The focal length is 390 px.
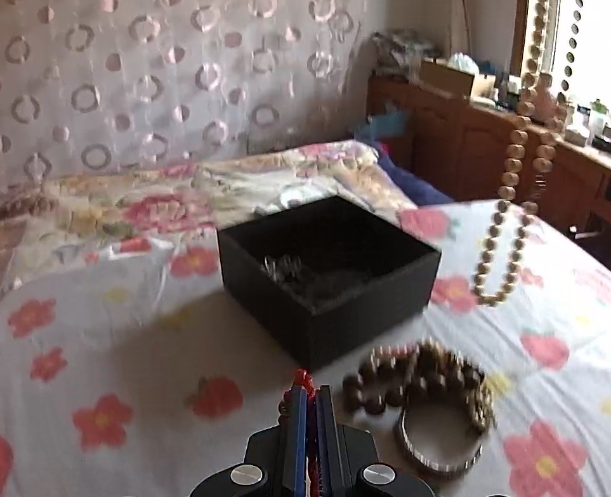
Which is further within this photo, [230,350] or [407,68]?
[407,68]

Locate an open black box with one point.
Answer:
[331, 275]

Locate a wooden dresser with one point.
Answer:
(534,148)

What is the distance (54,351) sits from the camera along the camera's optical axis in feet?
0.849

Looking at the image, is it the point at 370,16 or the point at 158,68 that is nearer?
the point at 158,68

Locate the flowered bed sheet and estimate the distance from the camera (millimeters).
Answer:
(71, 351), 260 millimeters

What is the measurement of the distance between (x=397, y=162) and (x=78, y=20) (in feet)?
5.897

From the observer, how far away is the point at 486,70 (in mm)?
1771

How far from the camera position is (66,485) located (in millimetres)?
166

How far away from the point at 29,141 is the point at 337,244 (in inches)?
77.39

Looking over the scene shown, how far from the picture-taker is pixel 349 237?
364 mm

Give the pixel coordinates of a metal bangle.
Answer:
[439,456]

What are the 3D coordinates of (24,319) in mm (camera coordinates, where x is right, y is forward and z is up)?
(-260, 288, -56)

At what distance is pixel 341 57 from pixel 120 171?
1368 millimetres

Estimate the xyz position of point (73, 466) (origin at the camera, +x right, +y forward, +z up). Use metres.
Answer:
(-0.143, 0.178, -0.127)

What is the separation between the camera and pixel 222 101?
1965mm

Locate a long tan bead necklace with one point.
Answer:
[515, 174]

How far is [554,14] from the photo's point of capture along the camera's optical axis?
4.825ft

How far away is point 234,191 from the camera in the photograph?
118.6 cm

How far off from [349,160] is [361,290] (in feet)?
3.877

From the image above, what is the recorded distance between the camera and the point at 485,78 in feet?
5.352

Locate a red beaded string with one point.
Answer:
[302, 380]
